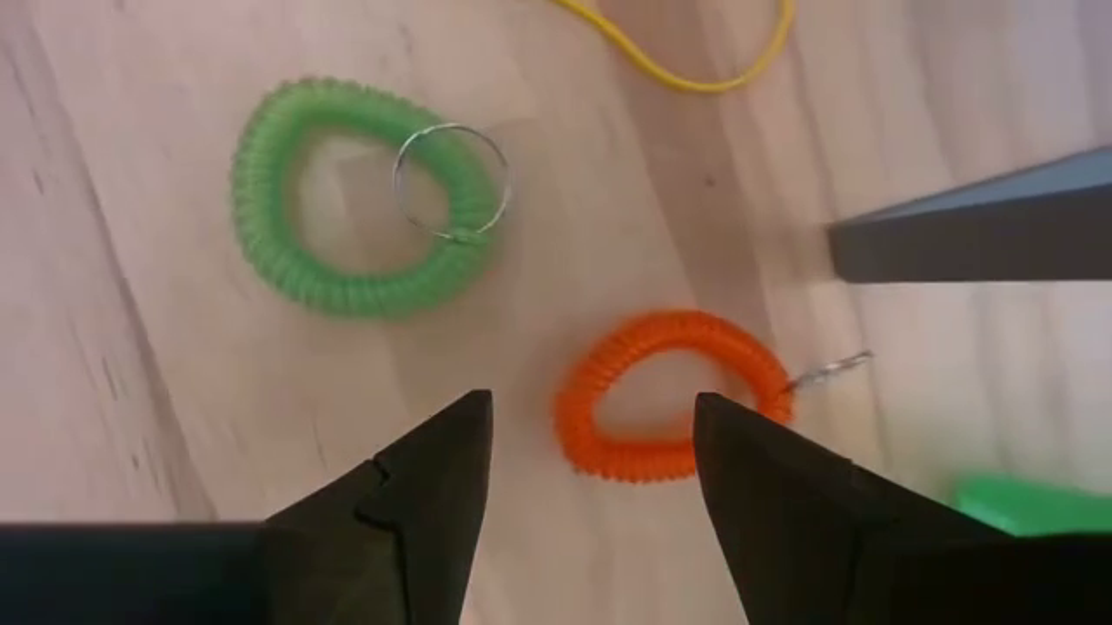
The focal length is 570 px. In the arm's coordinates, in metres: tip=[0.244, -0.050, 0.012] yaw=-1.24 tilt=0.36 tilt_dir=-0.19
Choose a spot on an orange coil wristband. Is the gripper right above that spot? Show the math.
Orange coil wristband: at (668, 398)
Going straight down, the gripper lands at: (576, 390)
Gap right in the picture ~ 0.024 m
Gap up in the picture ~ -0.003 m
Picture right, in the arm's axes = (cos(yaw), sin(yaw)) = (cos(-1.24), sin(-1.24)) = (0.325, -0.946)
Picture up, in the arm's axes = (-sin(yaw), cos(yaw)) = (0.946, 0.325)
Move = gap right * picture right + gap up * picture up = 0.024 * (0.325, -0.946) + (-0.003) * (0.946, 0.325) = (0.005, -0.024) m
New position = tip + move = (0.244, -0.050) + (0.005, -0.024) = (0.249, -0.074) m
Distance to move = sqrt(0.005**2 + (-0.024)**2) = 0.025 m
Lined up (within 0.02 m)? 0.025 >= 0.02, so no
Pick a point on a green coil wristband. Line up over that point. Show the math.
Green coil wristband: at (360, 219)
Going straight down, the gripper lands at: (576, 390)
Gap right in the picture ~ -0.048 m
Gap up in the picture ~ 0.039 m
Picture right, in the arm's axes = (cos(yaw), sin(yaw)) = (cos(-1.24), sin(-1.24)) = (0.325, -0.946)
Picture up, in the arm's axes = (-sin(yaw), cos(yaw)) = (0.946, 0.325)
Move = gap right * picture right + gap up * picture up = -0.048 * (0.325, -0.946) + 0.039 * (0.946, 0.325) = (0.021, 0.058) m
New position = tip + move = (0.244, -0.050) + (0.021, 0.058) = (0.265, 0.008) m
Distance to move = sqrt(0.021**2 + 0.058**2) = 0.062 m
Lined up to begin with (within 0.02 m)? 0.062 >= 0.02, so no
